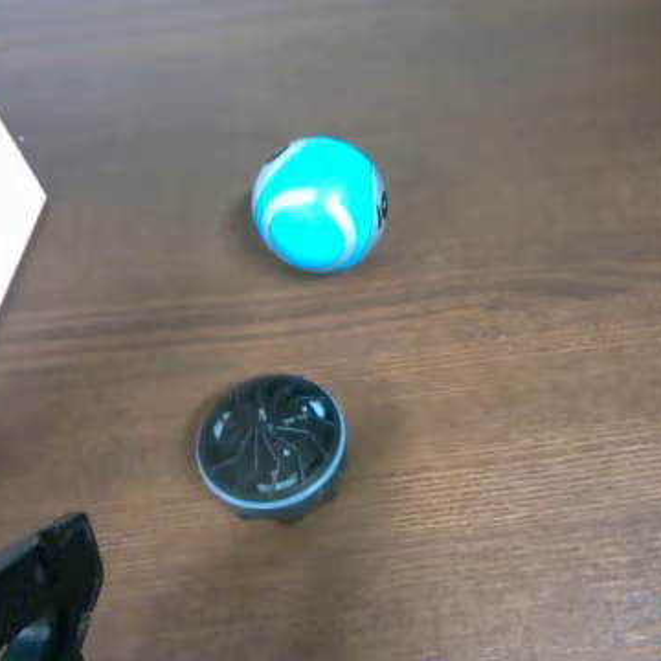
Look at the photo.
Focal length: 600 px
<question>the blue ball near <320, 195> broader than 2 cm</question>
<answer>Yes.</answer>
